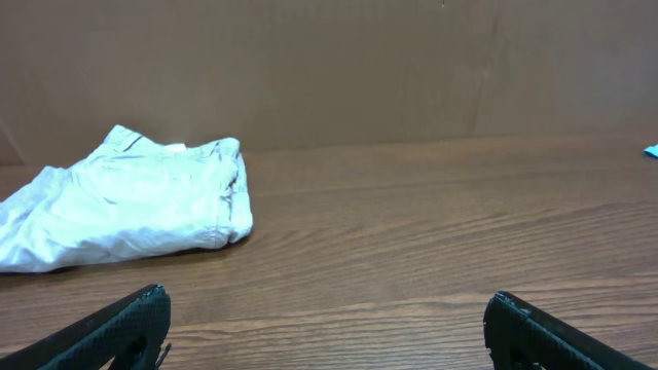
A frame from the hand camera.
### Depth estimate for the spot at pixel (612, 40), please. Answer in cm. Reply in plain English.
Looks like 58.5 centimeters.

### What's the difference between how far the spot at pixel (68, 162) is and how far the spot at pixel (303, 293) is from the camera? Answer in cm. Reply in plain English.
The spot at pixel (68, 162) is farther by 25.8 centimeters.

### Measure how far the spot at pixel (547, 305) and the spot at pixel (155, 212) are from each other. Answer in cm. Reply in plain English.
39.6 centimeters

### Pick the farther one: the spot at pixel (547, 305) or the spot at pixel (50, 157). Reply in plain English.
The spot at pixel (50, 157), I'd say.

